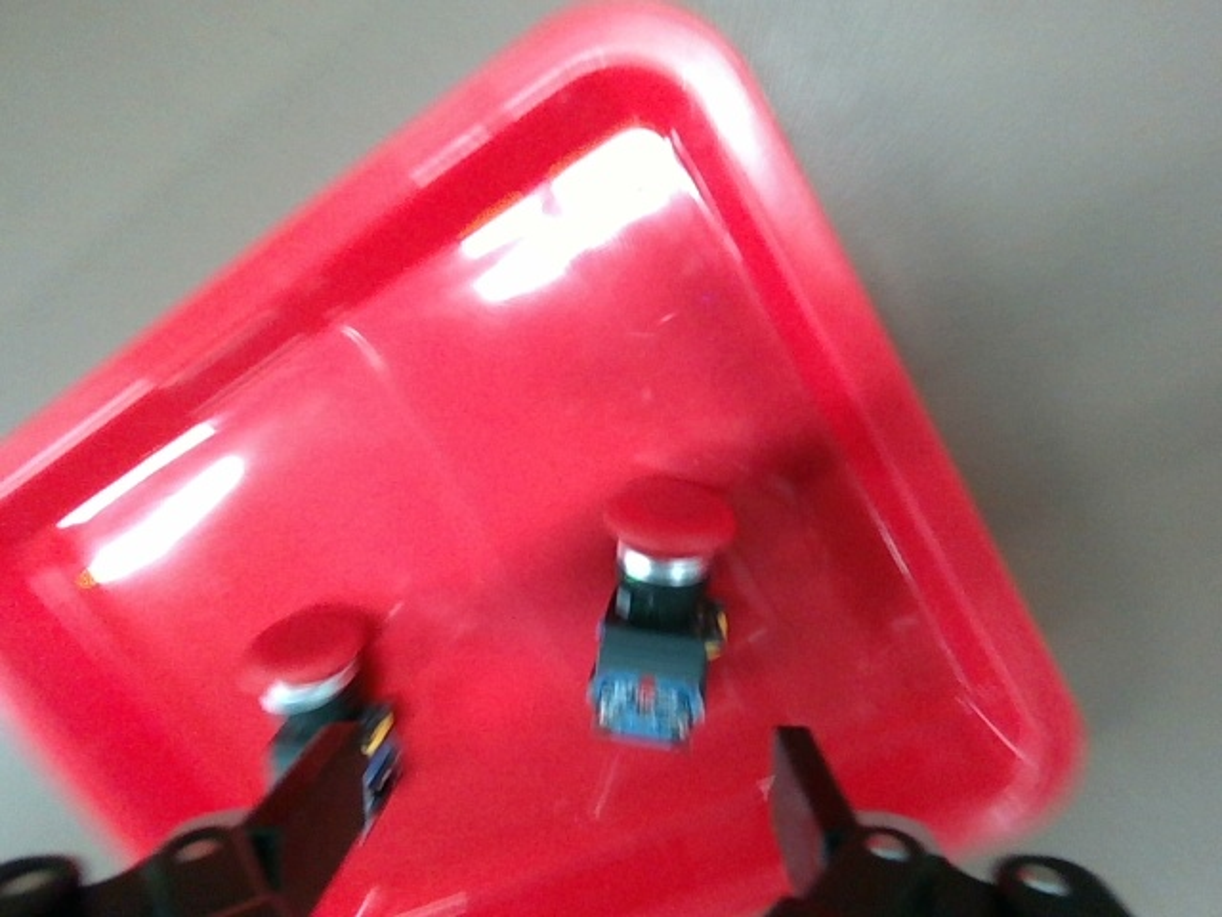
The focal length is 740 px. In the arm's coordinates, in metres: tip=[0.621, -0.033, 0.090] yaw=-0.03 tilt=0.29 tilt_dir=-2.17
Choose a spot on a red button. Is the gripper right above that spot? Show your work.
Red button: pixel (669, 516)
Where the gripper would land: (616, 601)
Gap right in the image ≈ 0.014 m
Gap up in the image ≈ 0.024 m
Image right, in the arm's axes = (cos(yaw), sin(yaw)) = (cos(-0.03), sin(-0.03)) = (1.000, -0.030)
Image up, in the arm's axes = (-sin(yaw), cos(yaw)) = (0.030, 1.000)
Move = gap right · image right + gap up · image up = 0.014 · (1.000, -0.030) + 0.024 · (0.030, 1.000) = (0.015, 0.024) m
Target = tip + move = (0.621, -0.033) + (0.015, 0.024) = (0.636, -0.009) m
Length of the move = √(0.015² + 0.024²) = 0.028 m
Lined up (within 0.02 m)? 0.028 ≥ 0.02, so no
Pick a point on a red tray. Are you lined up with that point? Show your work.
Red tray: pixel (583, 285)
Where the gripper would land: (616, 601)
Gap right in the image ≈ -0.013 m
Gap up in the image ≈ 0.091 m
Image right, in the arm's axes = (cos(yaw), sin(yaw)) = (cos(-0.03), sin(-0.03)) = (1.000, -0.030)
Image up, in the arm's axes = (-sin(yaw), cos(yaw)) = (0.030, 1.000)
Move = gap right · image right + gap up · image up = -0.013 · (1.000, -0.030) + 0.091 · (0.030, 1.000) = (-0.010, 0.091) m
Target = tip + move = (0.621, -0.033) + (-0.010, 0.091) = (0.611, 0.058) m
Length of the move = √((-0.010)² + 0.091²) = 0.092 m
Lined up (within 0.02 m)? 0.092 ≥ 0.02, so no
